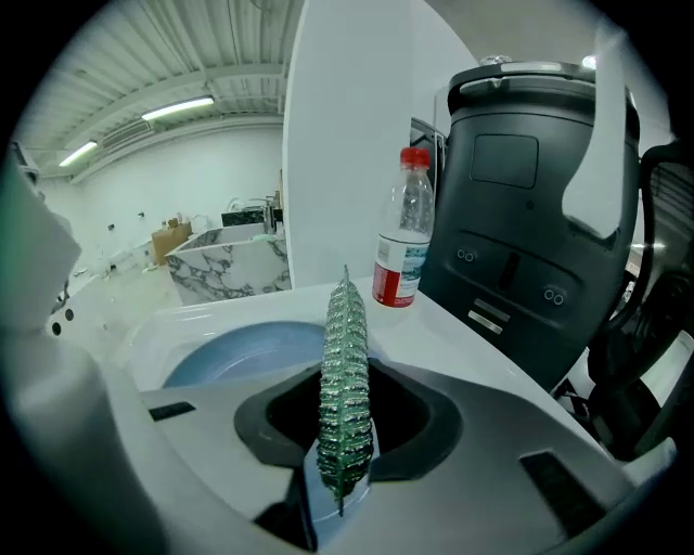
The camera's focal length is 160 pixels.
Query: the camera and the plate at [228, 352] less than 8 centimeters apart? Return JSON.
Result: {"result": false}
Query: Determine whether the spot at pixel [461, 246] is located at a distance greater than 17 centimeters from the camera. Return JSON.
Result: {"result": true}
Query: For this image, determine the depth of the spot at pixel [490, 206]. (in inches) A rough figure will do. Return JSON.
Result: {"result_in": 12}
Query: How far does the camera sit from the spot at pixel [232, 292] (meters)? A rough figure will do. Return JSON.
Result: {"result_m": 0.55}
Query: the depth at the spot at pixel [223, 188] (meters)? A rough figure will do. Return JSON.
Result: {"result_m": 2.63}
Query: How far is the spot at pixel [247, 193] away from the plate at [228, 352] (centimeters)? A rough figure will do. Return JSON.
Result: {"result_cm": 384}
